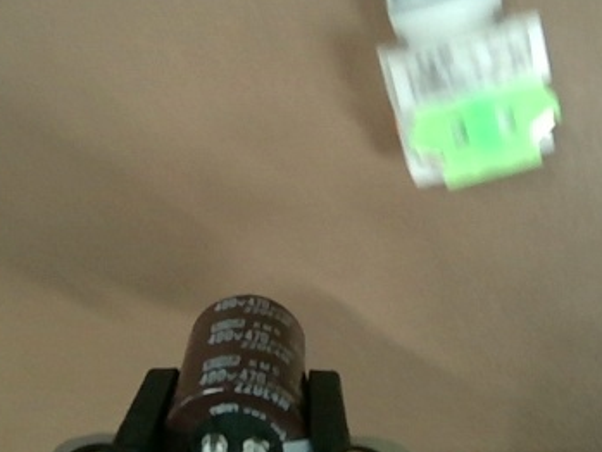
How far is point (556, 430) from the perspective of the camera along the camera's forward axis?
0.221 m

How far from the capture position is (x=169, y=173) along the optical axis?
196 mm

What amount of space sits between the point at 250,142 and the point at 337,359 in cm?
7.4

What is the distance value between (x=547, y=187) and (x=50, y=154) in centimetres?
14.6

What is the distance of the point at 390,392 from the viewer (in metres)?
0.218

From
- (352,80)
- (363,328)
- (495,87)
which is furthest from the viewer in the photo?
(363,328)

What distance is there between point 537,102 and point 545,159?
1.54 inches

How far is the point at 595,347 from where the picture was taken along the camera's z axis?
0.211 metres

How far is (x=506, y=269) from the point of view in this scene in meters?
0.203

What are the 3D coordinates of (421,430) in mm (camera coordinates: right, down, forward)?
(39, 66, 222)

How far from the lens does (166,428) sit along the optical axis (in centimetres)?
13.8

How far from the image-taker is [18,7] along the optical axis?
7.12 inches

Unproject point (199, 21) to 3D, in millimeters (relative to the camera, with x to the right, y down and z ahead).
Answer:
(-28, -57, 181)

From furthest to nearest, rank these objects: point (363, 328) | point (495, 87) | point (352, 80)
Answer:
1. point (363, 328)
2. point (352, 80)
3. point (495, 87)

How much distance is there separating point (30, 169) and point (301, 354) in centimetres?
9.9

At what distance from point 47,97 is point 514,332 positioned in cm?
15.7

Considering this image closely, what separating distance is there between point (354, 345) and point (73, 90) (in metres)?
0.115

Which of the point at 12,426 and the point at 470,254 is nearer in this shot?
the point at 470,254

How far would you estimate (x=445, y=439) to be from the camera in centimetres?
22.3

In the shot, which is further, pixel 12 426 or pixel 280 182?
pixel 12 426

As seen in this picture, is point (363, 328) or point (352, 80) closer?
point (352, 80)

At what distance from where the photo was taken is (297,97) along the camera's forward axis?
18.8 centimetres

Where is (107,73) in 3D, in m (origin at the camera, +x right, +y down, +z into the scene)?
(-0.055, -0.044, 0.187)
